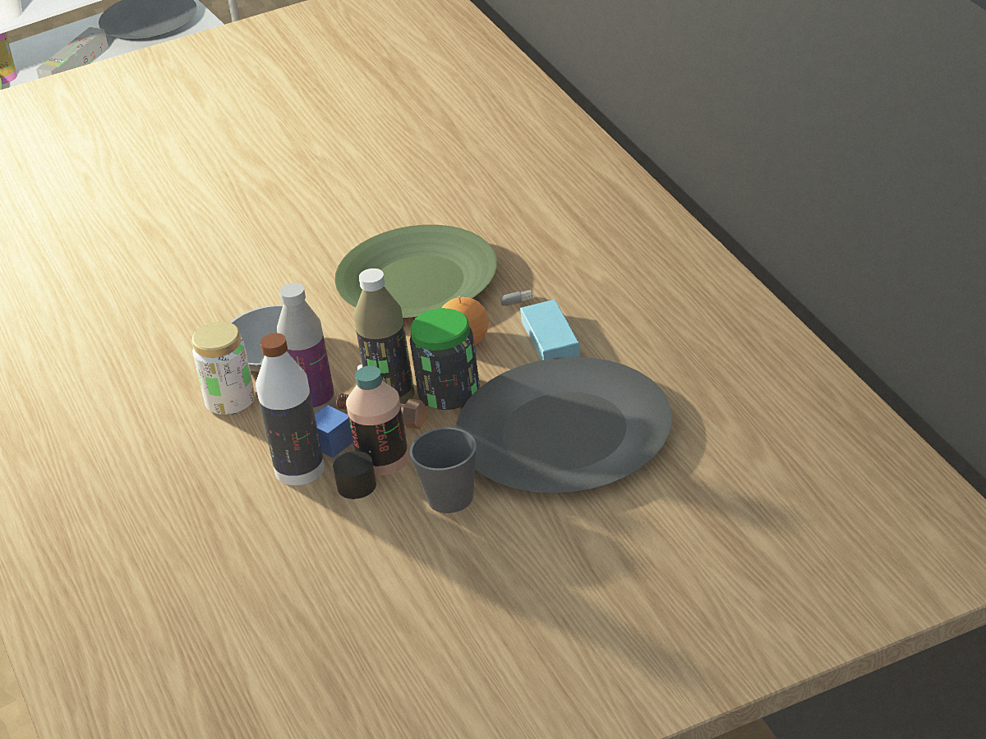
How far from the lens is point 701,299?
107.47 inches

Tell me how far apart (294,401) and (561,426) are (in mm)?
333

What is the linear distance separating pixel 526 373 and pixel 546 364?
2.9 centimetres

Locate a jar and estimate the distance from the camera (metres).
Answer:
[223, 368], 2.586 metres

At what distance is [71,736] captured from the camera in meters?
2.22

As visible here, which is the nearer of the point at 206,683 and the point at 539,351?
the point at 206,683

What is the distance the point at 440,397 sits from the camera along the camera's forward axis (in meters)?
2.58

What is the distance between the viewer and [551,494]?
2.45 metres

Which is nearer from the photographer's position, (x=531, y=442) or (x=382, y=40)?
(x=531, y=442)

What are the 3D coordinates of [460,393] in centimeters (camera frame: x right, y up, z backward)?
(-4.0, -3.0, -258.1)

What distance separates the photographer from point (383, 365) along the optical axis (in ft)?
8.44

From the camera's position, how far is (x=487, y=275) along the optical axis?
2.79 metres

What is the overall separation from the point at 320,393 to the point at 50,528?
14.41 inches

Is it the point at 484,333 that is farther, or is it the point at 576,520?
the point at 484,333

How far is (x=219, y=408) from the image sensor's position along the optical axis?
2.62 meters

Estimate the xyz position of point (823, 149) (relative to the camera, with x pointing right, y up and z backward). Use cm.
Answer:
(39.9, 26.6, -252.3)

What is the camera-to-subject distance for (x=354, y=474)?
2462 mm

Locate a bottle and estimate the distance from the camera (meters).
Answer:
(288, 415), 2.447 meters

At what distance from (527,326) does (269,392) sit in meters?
0.41
